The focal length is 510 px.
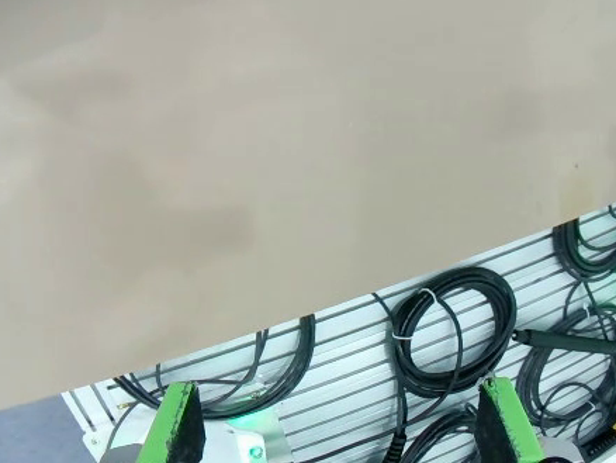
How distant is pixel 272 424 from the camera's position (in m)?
0.603

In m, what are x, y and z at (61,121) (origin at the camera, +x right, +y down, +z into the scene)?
(-0.174, -0.078, 0.324)

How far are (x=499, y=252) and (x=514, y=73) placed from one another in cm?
28.7

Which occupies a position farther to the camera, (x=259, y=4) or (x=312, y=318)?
(x=312, y=318)

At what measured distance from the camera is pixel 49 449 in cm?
138.9

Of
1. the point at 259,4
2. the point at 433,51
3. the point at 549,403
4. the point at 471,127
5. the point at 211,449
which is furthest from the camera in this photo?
the point at 549,403

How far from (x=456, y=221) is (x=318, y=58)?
178mm

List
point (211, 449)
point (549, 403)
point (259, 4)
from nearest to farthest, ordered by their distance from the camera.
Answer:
1. point (259, 4)
2. point (211, 449)
3. point (549, 403)

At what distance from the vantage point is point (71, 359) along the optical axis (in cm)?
37.8

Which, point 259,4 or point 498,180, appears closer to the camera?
point 259,4

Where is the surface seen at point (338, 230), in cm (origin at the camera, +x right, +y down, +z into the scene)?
(2.3, -0.1, 39.5)

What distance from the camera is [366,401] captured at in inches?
24.96

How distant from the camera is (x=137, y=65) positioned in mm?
325

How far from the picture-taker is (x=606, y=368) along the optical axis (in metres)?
0.732

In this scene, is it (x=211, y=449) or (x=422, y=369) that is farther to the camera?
(x=422, y=369)

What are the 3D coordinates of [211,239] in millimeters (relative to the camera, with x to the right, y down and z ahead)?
(-72, 6, 375)

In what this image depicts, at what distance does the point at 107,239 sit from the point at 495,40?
13.43 inches

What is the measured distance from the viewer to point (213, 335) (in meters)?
0.399

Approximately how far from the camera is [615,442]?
75.0 centimetres

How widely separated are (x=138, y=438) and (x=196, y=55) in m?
0.454

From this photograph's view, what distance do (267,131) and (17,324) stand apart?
251mm

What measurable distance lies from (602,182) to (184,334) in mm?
413

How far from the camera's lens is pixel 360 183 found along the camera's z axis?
0.387 metres
